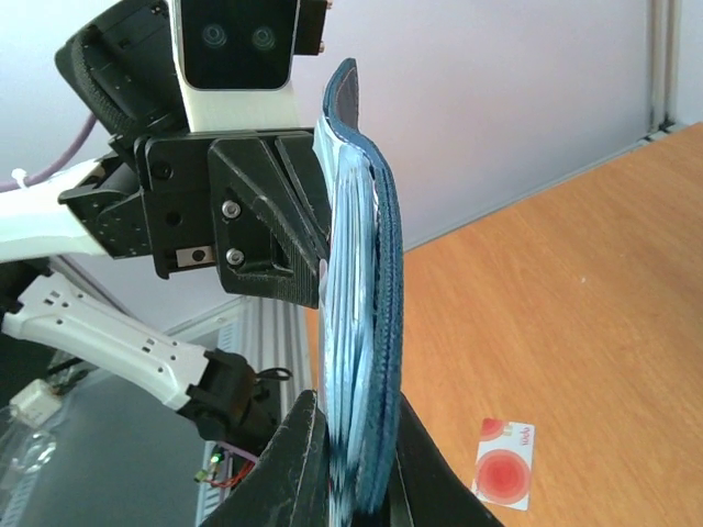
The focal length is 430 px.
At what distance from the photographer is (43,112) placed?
23.18 inches

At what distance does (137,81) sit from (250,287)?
13.0cm

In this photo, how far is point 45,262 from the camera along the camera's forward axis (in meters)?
0.44

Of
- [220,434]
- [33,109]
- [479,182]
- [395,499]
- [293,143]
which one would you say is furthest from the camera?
[479,182]

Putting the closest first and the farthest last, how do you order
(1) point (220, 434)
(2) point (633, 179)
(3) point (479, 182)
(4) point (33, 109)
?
(1) point (220, 434), (4) point (33, 109), (2) point (633, 179), (3) point (479, 182)

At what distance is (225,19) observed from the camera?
0.15 m

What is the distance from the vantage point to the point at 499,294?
59.3 cm

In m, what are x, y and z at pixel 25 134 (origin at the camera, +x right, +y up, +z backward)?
(-0.455, 0.177, -0.602)

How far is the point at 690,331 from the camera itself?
17.86 inches

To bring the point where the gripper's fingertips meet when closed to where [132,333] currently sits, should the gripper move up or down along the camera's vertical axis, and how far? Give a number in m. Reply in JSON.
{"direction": "down", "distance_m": 0.044}

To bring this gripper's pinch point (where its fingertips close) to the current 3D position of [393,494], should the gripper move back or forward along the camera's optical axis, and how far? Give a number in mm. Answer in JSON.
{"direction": "back", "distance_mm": 34}

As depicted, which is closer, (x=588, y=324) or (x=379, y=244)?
(x=379, y=244)

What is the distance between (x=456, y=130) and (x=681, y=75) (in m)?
0.36

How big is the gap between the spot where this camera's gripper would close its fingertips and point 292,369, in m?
0.58

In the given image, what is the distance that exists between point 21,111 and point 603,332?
799mm

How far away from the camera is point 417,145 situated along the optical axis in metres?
0.70

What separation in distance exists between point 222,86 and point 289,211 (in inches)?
2.50

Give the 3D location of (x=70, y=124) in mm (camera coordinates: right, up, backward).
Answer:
(-391, 192, -603)

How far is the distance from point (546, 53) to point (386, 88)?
0.25 m

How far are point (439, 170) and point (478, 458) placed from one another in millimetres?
460

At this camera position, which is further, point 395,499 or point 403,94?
point 403,94

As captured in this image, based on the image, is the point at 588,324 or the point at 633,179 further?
the point at 633,179

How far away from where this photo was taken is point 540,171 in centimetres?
76.4

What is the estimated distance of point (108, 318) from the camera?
45.1 centimetres

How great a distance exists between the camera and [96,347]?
0.44 metres

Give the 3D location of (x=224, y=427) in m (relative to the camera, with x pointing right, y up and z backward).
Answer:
(-0.140, -0.189, -0.486)

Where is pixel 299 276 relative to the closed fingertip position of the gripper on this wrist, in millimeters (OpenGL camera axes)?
(-17, 29, -46)
